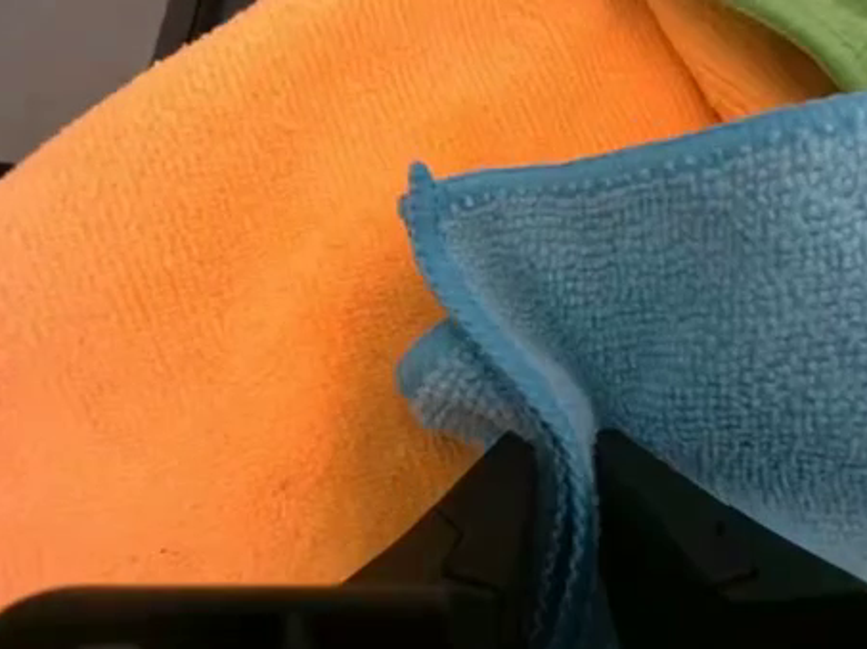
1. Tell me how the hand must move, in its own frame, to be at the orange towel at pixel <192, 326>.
2.7 inches left; 0.8 inches up; 0.4 inches forward
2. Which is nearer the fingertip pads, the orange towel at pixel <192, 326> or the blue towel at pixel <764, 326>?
The blue towel
